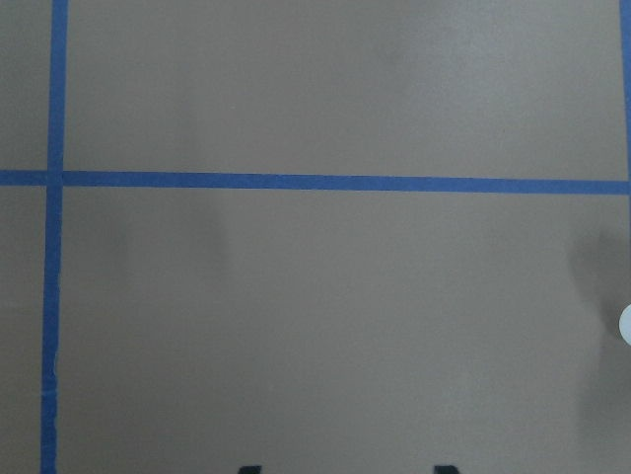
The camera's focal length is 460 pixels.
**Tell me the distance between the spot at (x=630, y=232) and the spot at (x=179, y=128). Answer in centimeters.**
32.3 centimeters

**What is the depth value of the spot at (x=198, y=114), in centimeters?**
30.4 centimeters

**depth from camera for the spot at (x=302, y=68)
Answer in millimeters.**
311 millimeters

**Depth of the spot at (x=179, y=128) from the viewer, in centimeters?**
30.3 centimeters

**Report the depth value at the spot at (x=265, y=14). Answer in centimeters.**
31.0 centimeters

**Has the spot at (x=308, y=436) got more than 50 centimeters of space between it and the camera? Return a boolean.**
false

